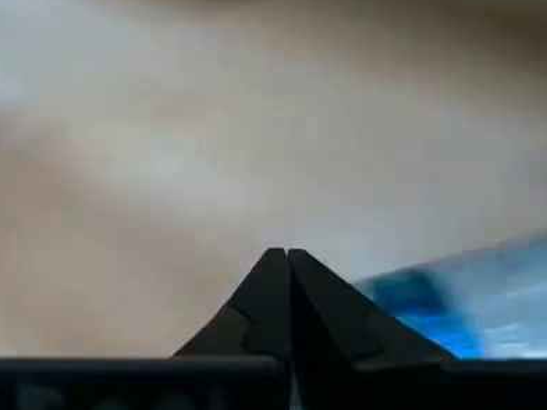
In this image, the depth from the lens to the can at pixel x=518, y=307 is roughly 15.4 cm.
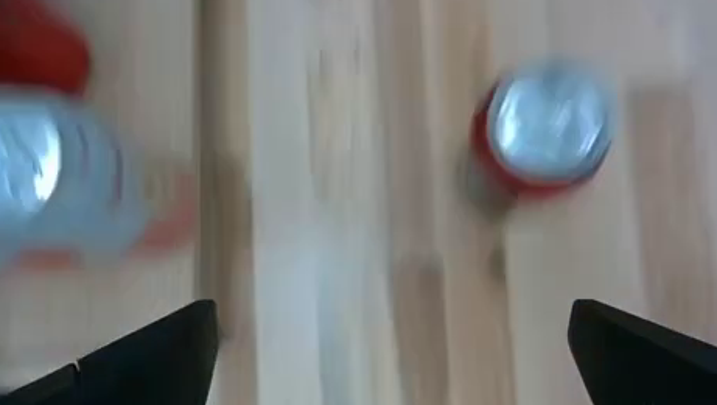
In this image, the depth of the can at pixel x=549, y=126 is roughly 26.8 cm.
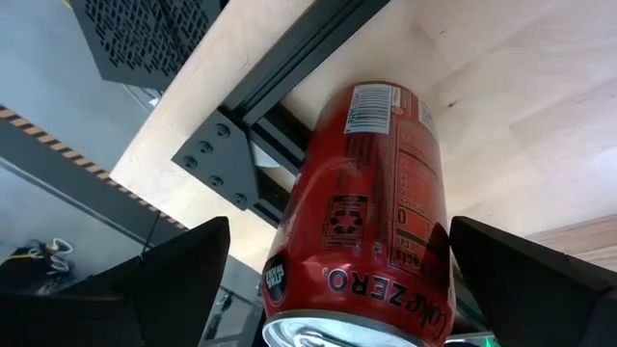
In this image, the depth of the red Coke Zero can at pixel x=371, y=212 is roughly 9.7 cm.
